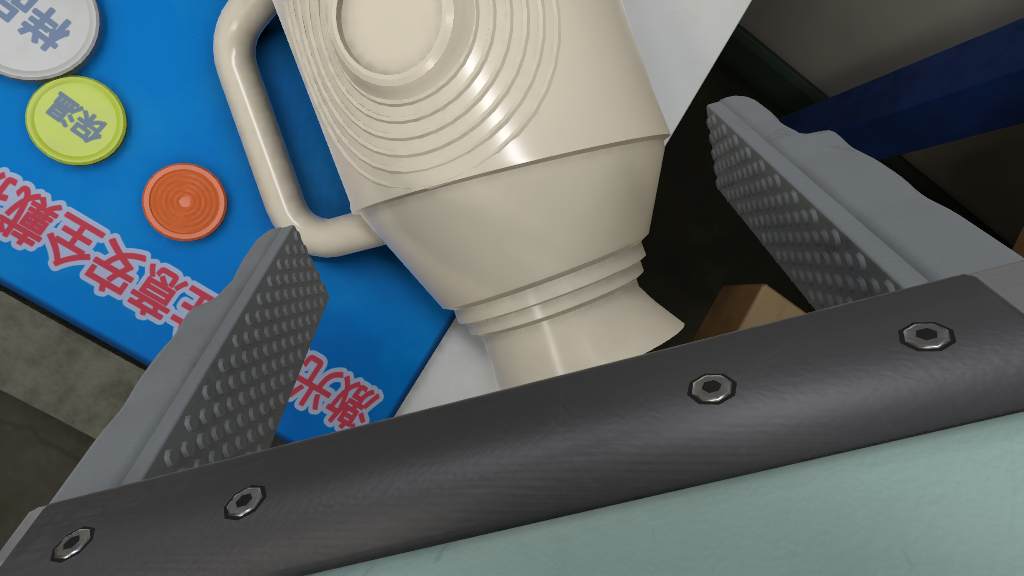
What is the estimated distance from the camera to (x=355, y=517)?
0.220 feet

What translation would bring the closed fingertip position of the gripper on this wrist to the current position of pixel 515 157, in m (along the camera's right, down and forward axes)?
(0.003, -0.020, 0.039)

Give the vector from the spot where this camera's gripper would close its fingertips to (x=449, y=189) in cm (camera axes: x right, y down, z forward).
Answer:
(-1.9, -1.1, 4.7)

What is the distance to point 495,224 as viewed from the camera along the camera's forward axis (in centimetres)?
23.6

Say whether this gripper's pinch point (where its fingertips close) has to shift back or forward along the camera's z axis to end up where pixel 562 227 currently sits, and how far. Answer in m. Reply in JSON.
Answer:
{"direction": "forward", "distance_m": 0.055}

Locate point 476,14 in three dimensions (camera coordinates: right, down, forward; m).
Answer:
(-0.011, -0.087, 0.220)

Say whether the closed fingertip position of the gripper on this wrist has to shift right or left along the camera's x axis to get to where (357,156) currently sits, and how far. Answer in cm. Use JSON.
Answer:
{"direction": "left", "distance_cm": 5.3}

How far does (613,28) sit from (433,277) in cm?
11.2

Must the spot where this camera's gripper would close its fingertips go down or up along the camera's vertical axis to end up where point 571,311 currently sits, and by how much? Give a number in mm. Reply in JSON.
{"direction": "down", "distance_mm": 31}

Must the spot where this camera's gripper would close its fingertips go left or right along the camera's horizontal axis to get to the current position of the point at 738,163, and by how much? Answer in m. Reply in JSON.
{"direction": "right", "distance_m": 0.052}

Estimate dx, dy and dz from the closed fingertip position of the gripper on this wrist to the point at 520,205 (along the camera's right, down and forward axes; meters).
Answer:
(0.005, -0.006, 0.048)

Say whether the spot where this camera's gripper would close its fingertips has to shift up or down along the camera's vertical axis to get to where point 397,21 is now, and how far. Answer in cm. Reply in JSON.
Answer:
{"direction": "up", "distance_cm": 6.4}

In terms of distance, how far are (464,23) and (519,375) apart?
130mm

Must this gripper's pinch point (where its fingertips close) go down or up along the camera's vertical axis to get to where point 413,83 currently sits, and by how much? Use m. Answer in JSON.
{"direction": "up", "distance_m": 0.044}

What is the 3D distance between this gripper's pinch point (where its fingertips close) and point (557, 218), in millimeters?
55

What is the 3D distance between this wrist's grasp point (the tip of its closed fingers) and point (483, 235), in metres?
0.055

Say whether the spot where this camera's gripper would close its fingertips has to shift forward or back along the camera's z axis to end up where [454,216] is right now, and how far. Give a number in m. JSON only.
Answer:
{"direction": "forward", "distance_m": 0.052}

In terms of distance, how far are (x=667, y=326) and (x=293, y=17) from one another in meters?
0.181

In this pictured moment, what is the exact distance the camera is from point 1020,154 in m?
1.052

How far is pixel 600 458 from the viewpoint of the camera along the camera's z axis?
2.54 inches
